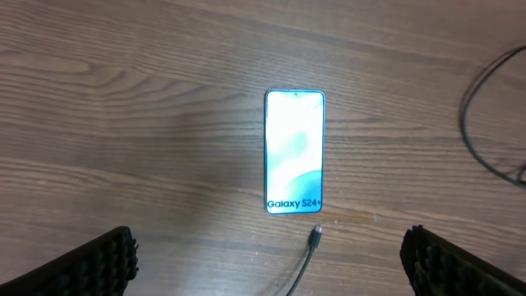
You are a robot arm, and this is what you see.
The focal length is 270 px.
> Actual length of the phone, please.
15.7 centimeters
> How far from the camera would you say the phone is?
33.5 centimeters
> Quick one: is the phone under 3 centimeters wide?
No
